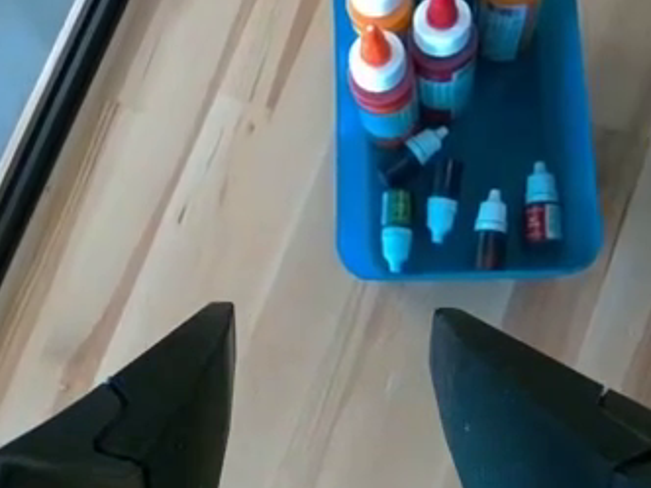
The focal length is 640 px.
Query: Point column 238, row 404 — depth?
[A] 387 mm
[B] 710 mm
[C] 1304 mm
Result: [A]
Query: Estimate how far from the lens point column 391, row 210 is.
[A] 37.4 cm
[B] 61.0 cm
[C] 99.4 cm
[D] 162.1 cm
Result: [A]
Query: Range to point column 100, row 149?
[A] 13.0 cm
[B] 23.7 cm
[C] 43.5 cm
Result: [C]
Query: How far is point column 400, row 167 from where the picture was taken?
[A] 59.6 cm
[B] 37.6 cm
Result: [B]
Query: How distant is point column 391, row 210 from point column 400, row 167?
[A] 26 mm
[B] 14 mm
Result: [A]
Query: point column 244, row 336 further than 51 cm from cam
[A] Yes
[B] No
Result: [B]
